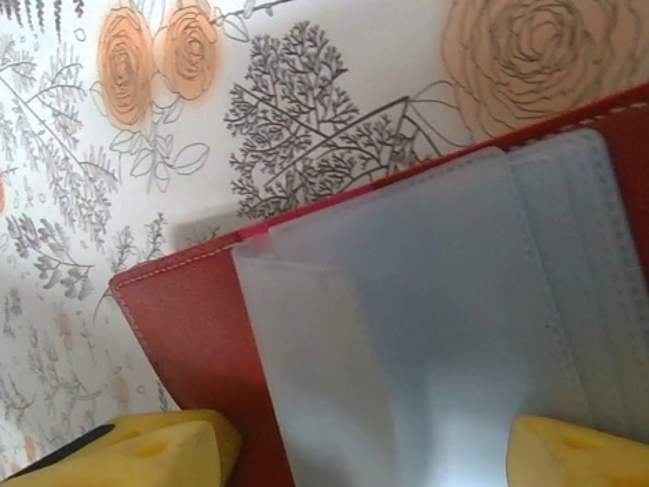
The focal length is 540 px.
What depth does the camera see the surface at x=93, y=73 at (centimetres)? Depth: 20.3 cm.
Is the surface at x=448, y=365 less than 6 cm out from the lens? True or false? false
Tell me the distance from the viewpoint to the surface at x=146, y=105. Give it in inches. Maybe 7.0 in.
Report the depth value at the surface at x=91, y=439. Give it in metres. Depth: 0.157 m.
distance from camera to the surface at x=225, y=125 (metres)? Looks like 0.150 m.
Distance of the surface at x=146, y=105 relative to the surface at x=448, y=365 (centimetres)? Just about 13.3 cm.
